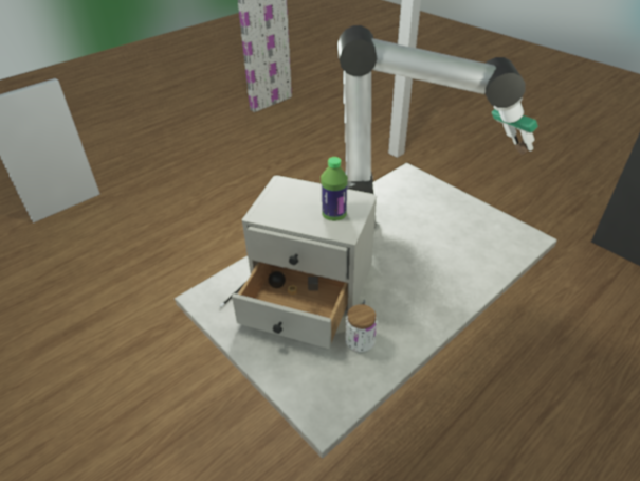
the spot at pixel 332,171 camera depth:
1.3 m
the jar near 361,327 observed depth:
1.3 m
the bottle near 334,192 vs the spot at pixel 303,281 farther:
The spot at pixel 303,281
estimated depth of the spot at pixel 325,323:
1.3 m
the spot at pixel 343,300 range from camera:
1.4 m
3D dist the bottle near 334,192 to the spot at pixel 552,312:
1.7 m
